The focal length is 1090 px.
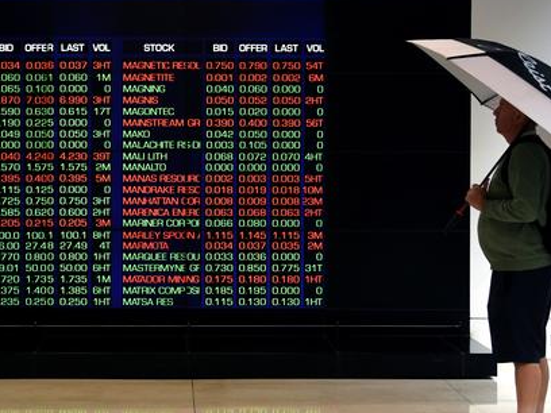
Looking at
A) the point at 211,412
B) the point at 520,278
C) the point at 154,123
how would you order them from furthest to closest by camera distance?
the point at 154,123, the point at 211,412, the point at 520,278

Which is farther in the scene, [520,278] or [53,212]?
[53,212]

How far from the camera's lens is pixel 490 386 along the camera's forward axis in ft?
20.1

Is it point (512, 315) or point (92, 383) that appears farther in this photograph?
point (92, 383)

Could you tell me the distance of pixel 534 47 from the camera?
6814 mm

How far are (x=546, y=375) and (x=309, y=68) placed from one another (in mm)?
2564

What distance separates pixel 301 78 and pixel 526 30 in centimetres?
148

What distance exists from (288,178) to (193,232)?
639mm

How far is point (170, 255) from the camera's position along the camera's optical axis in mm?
6378

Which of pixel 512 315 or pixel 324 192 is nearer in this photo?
pixel 512 315

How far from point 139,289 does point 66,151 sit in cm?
91

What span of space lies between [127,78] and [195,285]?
1273 mm

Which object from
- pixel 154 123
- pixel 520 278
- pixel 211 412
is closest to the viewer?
pixel 520 278

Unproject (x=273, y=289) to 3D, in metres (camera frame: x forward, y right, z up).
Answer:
(6.44, -0.01, -0.49)

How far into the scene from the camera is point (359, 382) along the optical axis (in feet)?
20.3

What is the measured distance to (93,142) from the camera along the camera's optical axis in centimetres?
632

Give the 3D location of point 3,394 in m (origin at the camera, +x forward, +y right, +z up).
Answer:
(5.71, -1.44, -1.00)

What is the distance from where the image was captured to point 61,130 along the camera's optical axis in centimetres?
631

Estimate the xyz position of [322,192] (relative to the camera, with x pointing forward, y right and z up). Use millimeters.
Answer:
(6447, 273, 83)

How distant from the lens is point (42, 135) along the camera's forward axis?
6311mm

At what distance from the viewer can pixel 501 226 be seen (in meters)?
4.43

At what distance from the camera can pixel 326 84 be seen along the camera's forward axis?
6.44 meters

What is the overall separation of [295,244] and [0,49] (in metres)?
2.06
